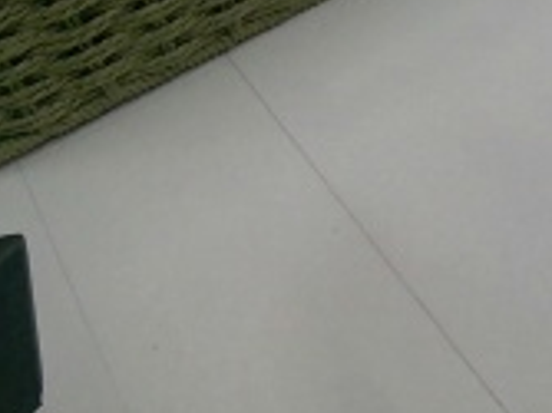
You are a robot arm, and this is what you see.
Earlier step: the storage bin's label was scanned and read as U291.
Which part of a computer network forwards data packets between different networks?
A router
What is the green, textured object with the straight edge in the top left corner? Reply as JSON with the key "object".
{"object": "woven mat or basket"}
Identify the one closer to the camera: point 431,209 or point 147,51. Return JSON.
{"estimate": "point 431,209"}
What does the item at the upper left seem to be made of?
It seems to be made of woven strands, such as straw, cord or a similar fibre.
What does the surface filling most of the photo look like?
It is a plain, pale grey-white surface crossed by thin dark seam lines.
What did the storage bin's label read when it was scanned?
The storage bin's label read U291.
